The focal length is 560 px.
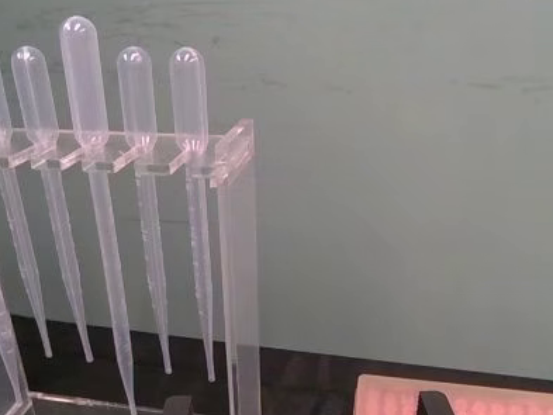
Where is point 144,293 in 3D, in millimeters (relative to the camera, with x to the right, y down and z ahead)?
(-184, 120, 762)

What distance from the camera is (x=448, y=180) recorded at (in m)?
0.625

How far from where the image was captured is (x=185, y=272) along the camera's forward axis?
74.3 centimetres

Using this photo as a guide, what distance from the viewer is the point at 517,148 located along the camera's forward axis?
0.596m

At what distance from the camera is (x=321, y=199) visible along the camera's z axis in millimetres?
664

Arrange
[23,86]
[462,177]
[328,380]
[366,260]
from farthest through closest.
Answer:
[366,260]
[462,177]
[328,380]
[23,86]

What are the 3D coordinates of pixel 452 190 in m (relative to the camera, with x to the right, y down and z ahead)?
(0.198, -0.019, 0.630)

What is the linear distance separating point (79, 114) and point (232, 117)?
1.366 ft

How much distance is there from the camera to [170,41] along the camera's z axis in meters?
0.616

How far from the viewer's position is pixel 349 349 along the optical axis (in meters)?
0.759

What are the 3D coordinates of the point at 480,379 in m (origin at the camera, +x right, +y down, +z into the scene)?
(0.129, 0.109, 0.347)

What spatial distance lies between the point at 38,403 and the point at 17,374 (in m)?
0.034

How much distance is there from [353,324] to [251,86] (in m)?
0.335

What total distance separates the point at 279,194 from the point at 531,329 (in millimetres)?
358

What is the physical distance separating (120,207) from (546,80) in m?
0.517

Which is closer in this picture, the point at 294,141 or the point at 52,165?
the point at 52,165

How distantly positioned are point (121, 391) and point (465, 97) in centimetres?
44.2

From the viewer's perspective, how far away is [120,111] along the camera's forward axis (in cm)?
66.5

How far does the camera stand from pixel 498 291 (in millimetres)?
675

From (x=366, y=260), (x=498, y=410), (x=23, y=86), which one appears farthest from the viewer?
(x=366, y=260)

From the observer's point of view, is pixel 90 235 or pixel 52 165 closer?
pixel 52 165

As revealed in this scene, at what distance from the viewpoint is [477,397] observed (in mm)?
275

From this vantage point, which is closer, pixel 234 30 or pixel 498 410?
pixel 498 410
